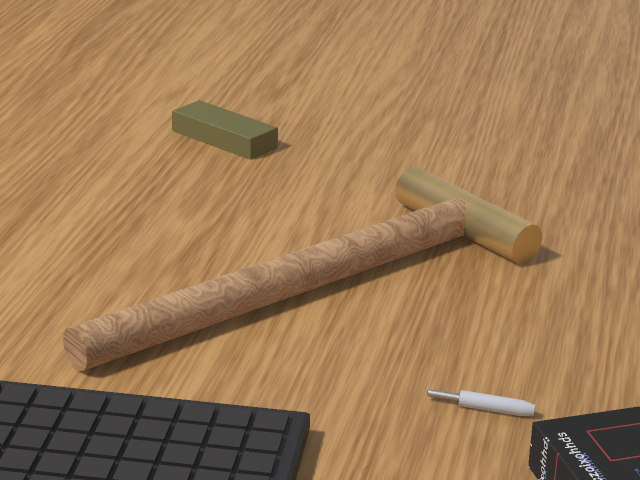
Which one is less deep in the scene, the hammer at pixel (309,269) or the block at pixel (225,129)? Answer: the hammer
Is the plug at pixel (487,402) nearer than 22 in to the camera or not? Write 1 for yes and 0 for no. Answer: 0
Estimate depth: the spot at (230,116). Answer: about 46.7 in
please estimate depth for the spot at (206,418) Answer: about 32.3 in
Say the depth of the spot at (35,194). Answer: about 43.1 in
